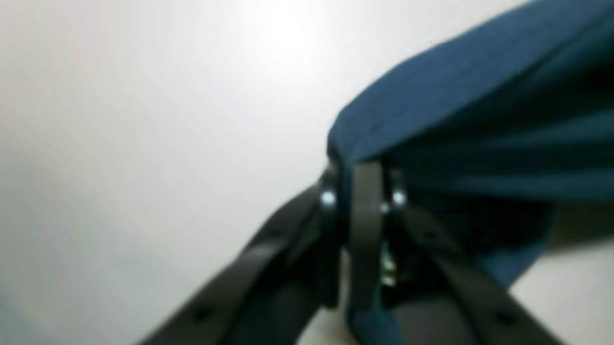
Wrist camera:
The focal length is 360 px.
Distance of pixel x=598, y=339 from the lens?
17.3 centimetres.

What depth does the camera see pixel x=108, y=161 at?
19.6 centimetres.

Depth-wise, which is further back, pixel x=220, y=104 or pixel x=439, y=242?
Pixel x=220, y=104.

